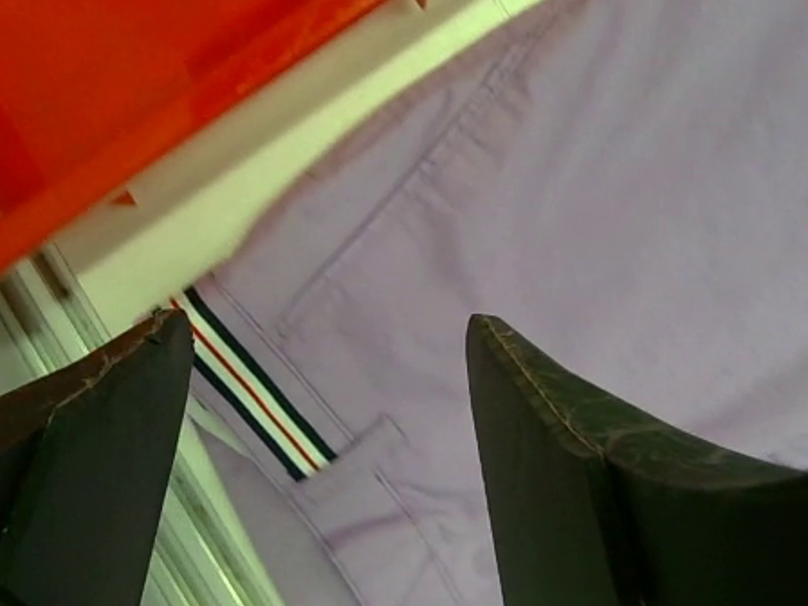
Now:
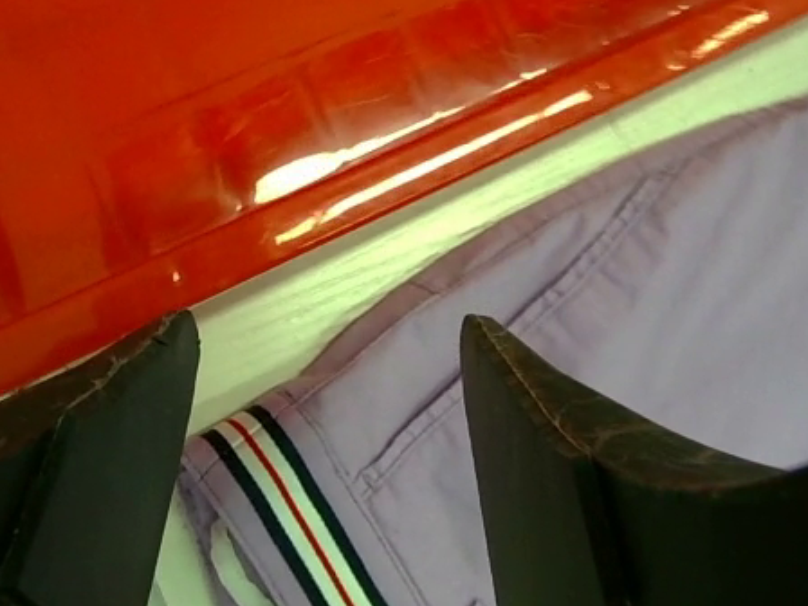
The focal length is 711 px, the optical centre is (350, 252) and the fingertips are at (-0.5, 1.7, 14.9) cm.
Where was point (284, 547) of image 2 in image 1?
[218, 386]
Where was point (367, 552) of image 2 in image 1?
[284, 384]
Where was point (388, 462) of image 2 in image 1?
[295, 317]
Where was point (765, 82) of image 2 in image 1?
out of view
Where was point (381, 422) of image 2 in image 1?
[285, 288]
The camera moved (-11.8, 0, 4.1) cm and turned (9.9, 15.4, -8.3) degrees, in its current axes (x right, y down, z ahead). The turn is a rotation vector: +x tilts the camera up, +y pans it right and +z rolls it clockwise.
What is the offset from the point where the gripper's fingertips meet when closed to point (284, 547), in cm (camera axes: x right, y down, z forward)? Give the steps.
Match in image 1: (218, 386)
Lens distortion: small
With the camera's turn undone = (218, 386) rotated by (-9.9, -15.4, 8.3) degrees = (-40, 500)
Parallax in x = -40 - 284 = -324 px
Pixels from centre = -40 - 350 = -390 px
Depth = (focal length * move right - pixels from centre * move ahead) / parallax = (711 * (-11.8) - (-390) * 4.1) / (-324) = (-8389.8 - (-1599)) / (-324) = -6790.8 / (-324) = 21.0 cm
Right of the camera = (x - centre x) * depth / focal length = (284 - 350) * 21.0 / 711 = -1.9 cm
Down from the camera = (y - centre y) * depth / focal length = (547 - 252) * 21.0 / 711 = 8.7 cm
Offset = (right, down, depth) - fingertips = (-1.9, 8.7, 21.0) - (-0.5, 1.7, 14.9) = (-1.4, 7.0, 6.1) cm
Between the fingers? no
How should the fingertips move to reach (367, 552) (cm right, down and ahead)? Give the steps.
Match in image 1: (284, 384)
Lens distortion: small
With the camera's turn undone = (284, 384) rotated by (-9.9, -15.4, 8.3) degrees = (42, 504)
Parallax in x = 42 - 367 = -325 px
Pixels from centre = 42 - 350 = -308 px
Depth = (focal length * move right - pixels from centre * move ahead) / parallax = (711 * (-11.8) - (-308) * 4.1) / (-325) = (-8389.8 - (-1262.8)) / (-325) = -7127 / (-325) = 21.9 cm
Right of the camera = (x - centre x) * depth / focal length = (367 - 350) * 21.9 / 711 = 0.5 cm
Down from the camera = (y - centre y) * depth / focal length = (552 - 252) * 21.9 / 711 = 9.2 cm
Offset = (right, down, depth) - fingertips = (0.5, 9.2, 21.9) - (-0.5, 1.7, 14.9) = (1.0, 7.5, 7.0) cm
Between the fingers? no
